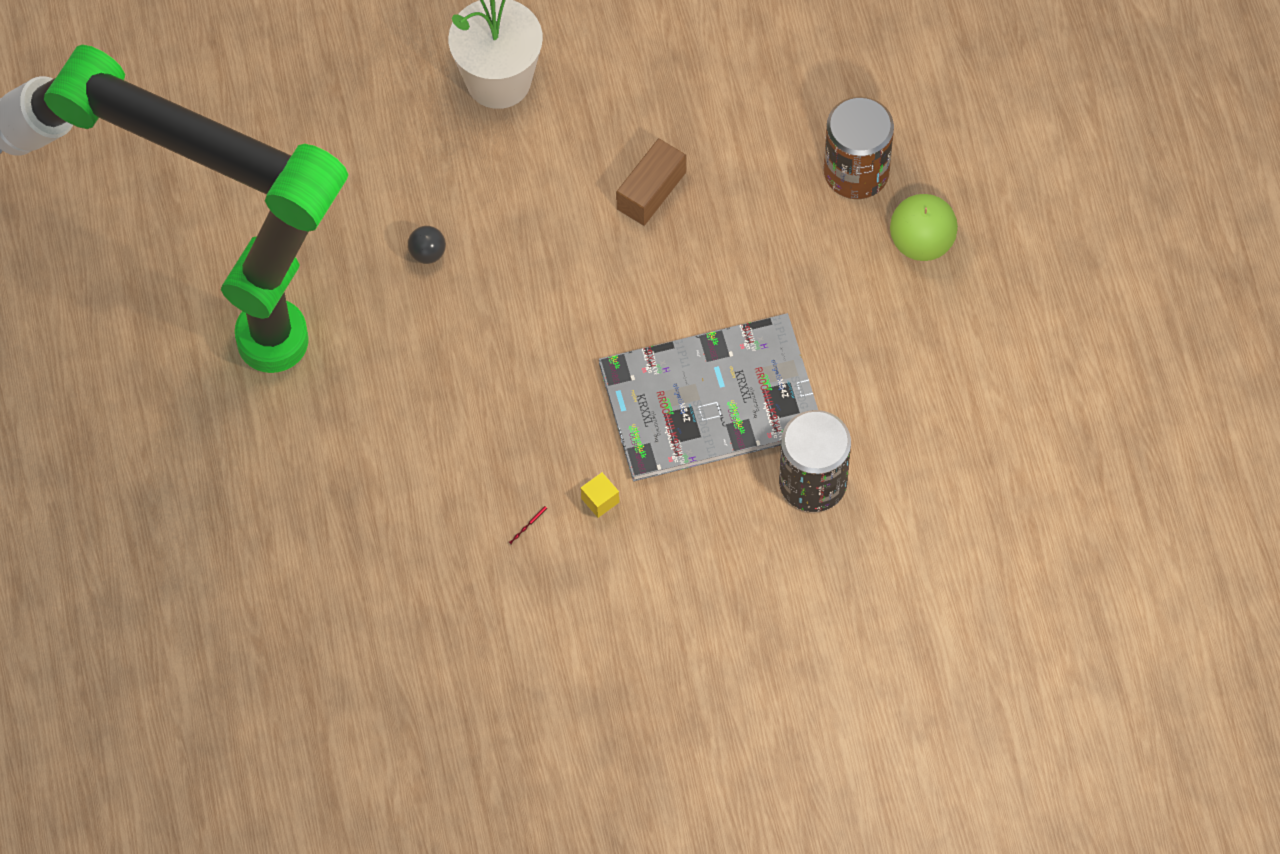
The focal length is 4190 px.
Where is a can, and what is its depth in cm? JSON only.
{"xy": [858, 147], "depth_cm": 458.6}
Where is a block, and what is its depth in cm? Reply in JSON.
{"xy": [651, 182], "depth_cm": 464.5}
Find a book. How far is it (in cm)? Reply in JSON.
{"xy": [707, 395], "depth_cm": 456.8}
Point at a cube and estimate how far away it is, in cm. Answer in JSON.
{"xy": [600, 495], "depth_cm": 450.0}
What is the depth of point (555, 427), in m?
4.567
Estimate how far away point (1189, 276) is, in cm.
463.9
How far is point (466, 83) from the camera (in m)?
4.705
